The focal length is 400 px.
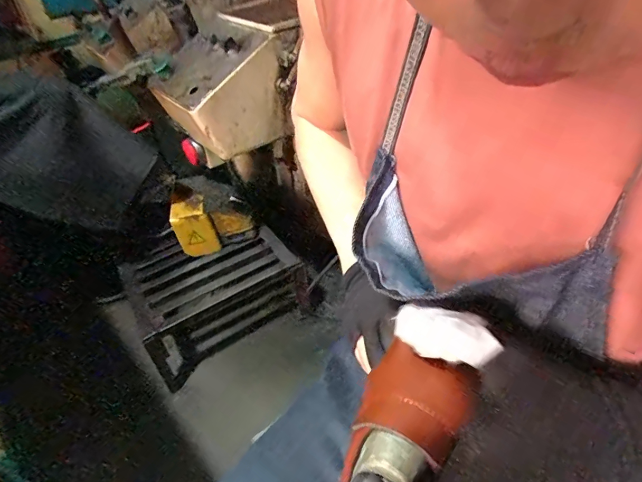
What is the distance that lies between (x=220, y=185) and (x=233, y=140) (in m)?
0.45

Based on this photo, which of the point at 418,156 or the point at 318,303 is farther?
the point at 318,303

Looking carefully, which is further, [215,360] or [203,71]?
[215,360]

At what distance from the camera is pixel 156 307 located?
3.576 ft

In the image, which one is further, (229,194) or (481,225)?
(229,194)

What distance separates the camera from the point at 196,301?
111.8 centimetres

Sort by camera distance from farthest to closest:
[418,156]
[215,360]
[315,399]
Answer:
[215,360] > [315,399] > [418,156]

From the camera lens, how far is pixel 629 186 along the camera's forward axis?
0.18 m

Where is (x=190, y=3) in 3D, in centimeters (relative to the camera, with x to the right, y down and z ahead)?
(-38.5, -70.2, 120.0)

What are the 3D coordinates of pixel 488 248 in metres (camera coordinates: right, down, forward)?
(0.107, 0.005, 0.255)

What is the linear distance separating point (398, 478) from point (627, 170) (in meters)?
0.17

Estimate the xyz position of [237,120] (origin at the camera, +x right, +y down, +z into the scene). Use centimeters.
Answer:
(-16.8, -24.2, 81.6)

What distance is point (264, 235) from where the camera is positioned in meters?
1.26

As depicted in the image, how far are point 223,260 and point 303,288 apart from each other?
0.28 meters

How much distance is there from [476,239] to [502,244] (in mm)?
17

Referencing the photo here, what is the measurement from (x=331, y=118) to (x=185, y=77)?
55.6 cm

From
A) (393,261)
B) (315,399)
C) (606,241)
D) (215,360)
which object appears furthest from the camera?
(215,360)

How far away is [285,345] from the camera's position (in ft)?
4.36

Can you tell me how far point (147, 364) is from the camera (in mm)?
1110

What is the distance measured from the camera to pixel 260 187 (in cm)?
130.5

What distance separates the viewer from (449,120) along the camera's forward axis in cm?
23.6

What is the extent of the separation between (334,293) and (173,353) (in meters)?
0.53

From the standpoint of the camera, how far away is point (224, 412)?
1243mm
